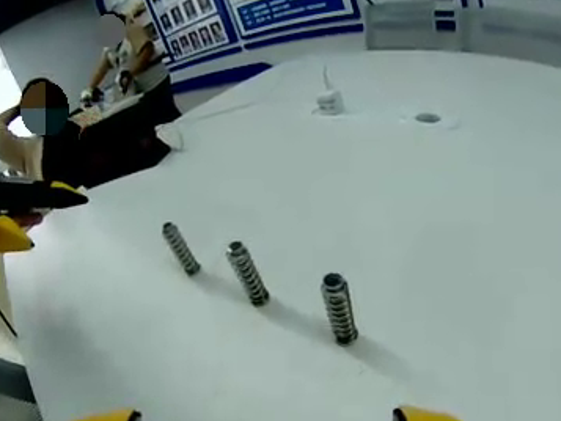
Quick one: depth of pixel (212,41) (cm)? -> 296.8cm
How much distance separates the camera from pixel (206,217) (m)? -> 0.390m
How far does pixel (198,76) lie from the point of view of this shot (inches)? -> 134.8in
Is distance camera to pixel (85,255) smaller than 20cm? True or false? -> false
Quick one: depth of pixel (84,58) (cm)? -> 376.1cm
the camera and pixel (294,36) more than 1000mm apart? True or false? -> true
